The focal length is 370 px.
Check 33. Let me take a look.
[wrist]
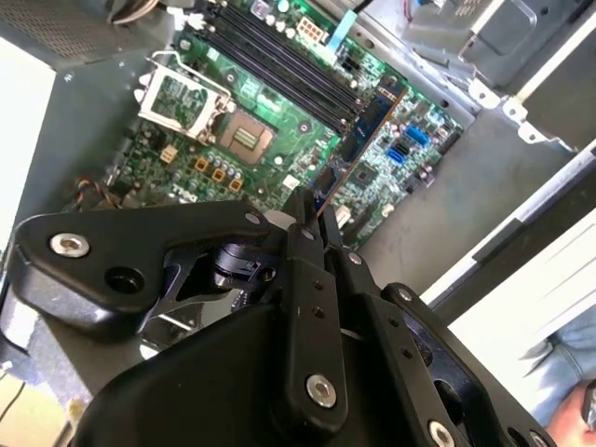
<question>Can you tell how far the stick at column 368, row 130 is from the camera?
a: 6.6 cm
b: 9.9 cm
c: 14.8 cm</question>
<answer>c</answer>
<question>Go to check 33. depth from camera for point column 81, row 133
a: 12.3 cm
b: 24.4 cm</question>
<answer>b</answer>
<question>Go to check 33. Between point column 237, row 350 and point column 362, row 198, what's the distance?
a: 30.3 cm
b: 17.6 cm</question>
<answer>a</answer>
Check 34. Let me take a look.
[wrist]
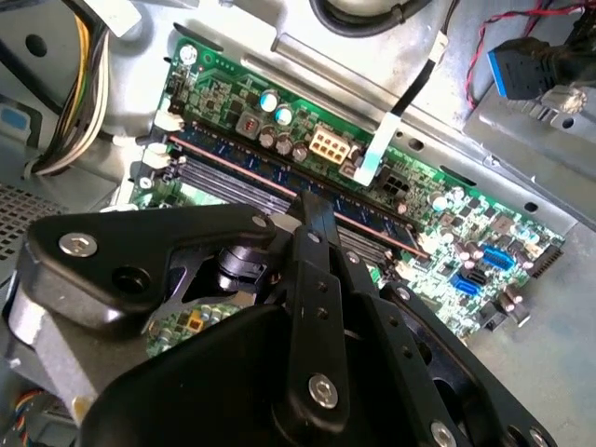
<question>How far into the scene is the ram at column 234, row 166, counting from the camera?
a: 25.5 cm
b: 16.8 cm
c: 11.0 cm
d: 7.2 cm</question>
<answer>b</answer>
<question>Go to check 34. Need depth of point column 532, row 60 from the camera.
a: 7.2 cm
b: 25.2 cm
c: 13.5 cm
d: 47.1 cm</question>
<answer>c</answer>
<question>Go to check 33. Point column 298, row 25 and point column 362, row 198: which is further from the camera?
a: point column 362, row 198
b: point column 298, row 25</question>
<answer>a</answer>
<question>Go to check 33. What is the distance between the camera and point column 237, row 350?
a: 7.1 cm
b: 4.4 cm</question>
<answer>a</answer>
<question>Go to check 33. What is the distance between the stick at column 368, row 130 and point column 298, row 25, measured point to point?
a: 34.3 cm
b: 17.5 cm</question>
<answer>b</answer>
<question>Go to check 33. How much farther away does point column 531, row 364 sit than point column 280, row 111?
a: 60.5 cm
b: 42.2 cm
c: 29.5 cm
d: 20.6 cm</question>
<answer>b</answer>
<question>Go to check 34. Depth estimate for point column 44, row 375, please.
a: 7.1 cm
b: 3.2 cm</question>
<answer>a</answer>
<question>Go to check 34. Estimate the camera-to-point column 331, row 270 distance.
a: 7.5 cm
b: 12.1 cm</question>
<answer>b</answer>
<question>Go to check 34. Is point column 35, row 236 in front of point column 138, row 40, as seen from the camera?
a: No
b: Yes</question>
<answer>b</answer>
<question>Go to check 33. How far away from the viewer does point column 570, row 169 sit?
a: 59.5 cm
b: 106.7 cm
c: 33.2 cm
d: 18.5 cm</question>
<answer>d</answer>
